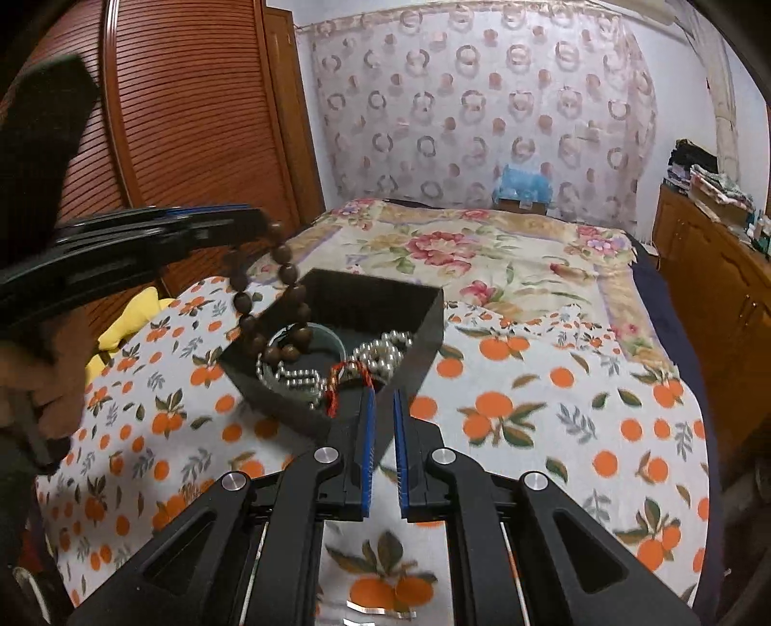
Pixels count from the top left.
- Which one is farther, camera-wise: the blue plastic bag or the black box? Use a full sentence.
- Of the pair the blue plastic bag and the black box, the one farther out is the blue plastic bag.
